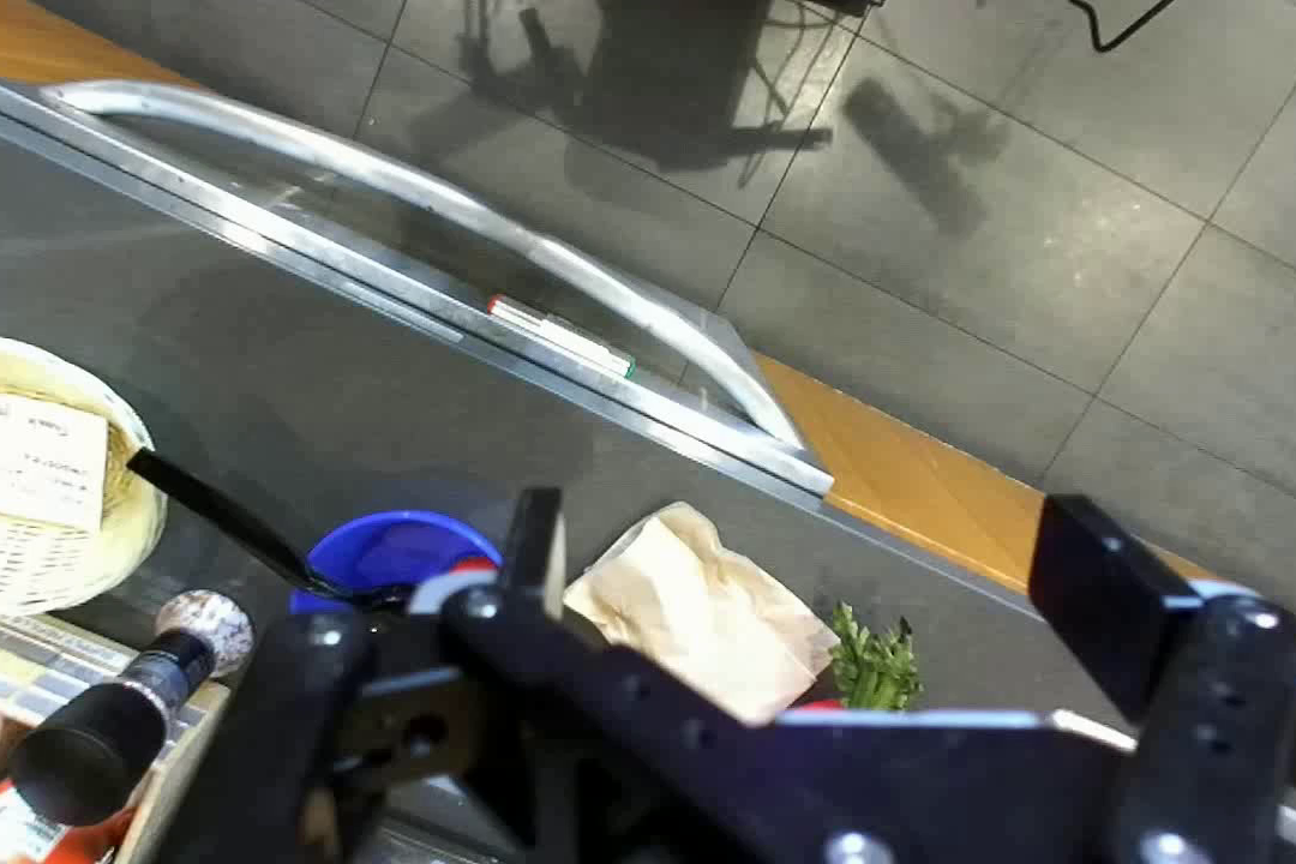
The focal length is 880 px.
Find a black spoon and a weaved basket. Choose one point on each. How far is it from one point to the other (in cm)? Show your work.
Black spoon: pixel (222, 517), depth ≈ 49.2 cm
Weaved basket: pixel (6, 576), depth ≈ 52.7 cm
Gap across the image ≈ 15.1 cm
Depth gap = 52.7 − 49.2 = 3.5 cm
Straight-line distance = √(gap across the image² + depth gap²) = √(15.1² + 3.5²) = 15.5 cm
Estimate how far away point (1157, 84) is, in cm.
132.3
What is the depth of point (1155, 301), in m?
1.403
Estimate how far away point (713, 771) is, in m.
0.079
